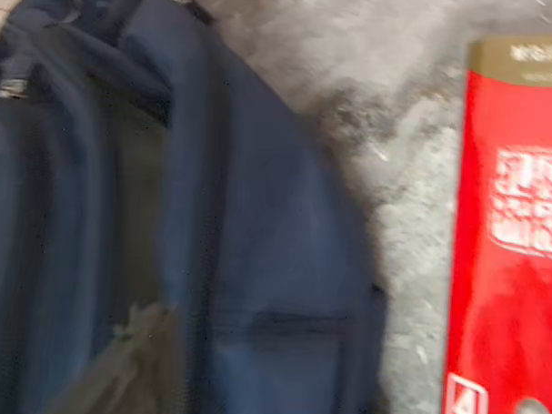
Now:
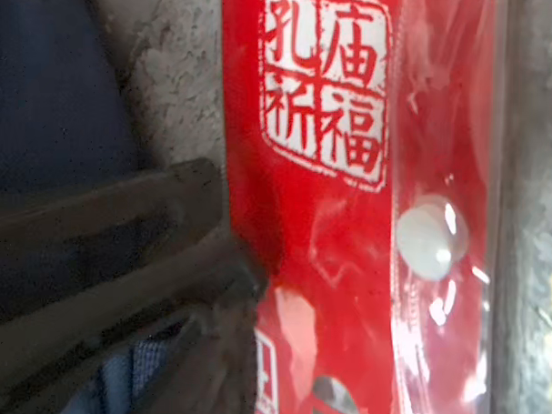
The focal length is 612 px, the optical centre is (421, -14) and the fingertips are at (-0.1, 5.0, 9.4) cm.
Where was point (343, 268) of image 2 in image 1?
[546, 312]
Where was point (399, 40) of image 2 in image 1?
out of view
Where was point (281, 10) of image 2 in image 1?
[511, 162]
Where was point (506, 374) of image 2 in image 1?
out of view
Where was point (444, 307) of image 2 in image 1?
out of view
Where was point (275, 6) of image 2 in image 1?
[506, 160]
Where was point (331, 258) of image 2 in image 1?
[537, 308]
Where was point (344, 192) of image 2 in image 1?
[547, 264]
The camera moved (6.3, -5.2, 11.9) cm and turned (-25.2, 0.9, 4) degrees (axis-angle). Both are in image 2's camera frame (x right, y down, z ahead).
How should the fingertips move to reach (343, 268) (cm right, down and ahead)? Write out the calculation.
In image 1: (546, 312)
Lens distortion: small
With the camera's turn undone = (546, 312) rotated by (25.2, -0.9, -4) degrees = (533, 8)
Shift in y = 8 - 268 = -260 px
Pixels from centre = 8 - (-14) = 22 px
Depth = (focal length * move down - pixels from centre * move ahead) / shift = (612 * (-5.2) - 22 * 11.9) / (-260) = (-3182.4 - 261.8) / (-260) = -3444.2 / (-260) = 13.2 cm
Right of the camera ≈ -1.7 cm
Down from the camera ≈ 5.7 cm
From the fingertips = (right, down, depth) - fingertips = (-1.7, 5.7, 13.2) - (-0.1, 5.0, 9.4) = (-1.6, 0.7, 3.8) cm
Between the fingers? no
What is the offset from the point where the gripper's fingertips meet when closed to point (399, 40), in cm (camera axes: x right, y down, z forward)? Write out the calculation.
In image 1: out of view, so can't triangulate
Depth by eye ≈ 11.2 cm
Right of the camera = (x - centre x) * depth / focal length = (399 - 421) * 11.2 / 612 = -0.4 cm
Down from the camera = (y - centre y) * depth / focal length = (40 - (-14)) * 11.2 / 612 = 1.0 cm
From the fingertips = (right, down, depth) - fingertips = (-0.4, 1.0, 11.2) - (-0.1, 5.0, 9.4) = (-0.3, -4.0, 1.8) cm
Between the fingers? no
